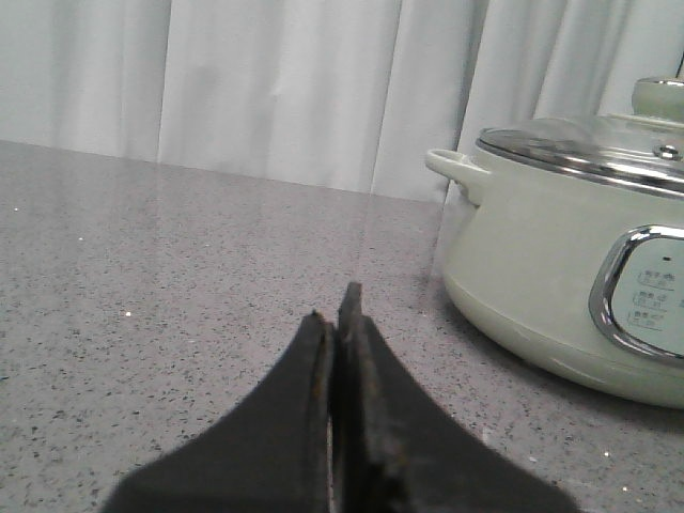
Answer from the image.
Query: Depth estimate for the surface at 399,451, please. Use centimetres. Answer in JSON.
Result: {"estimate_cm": 6}
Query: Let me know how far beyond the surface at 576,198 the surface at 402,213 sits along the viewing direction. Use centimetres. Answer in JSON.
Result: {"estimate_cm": 40}
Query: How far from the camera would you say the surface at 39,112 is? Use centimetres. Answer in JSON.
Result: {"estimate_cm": 75}
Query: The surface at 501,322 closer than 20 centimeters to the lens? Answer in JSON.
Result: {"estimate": false}
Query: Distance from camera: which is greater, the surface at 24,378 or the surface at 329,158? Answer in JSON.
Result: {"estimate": "surface at 329,158"}
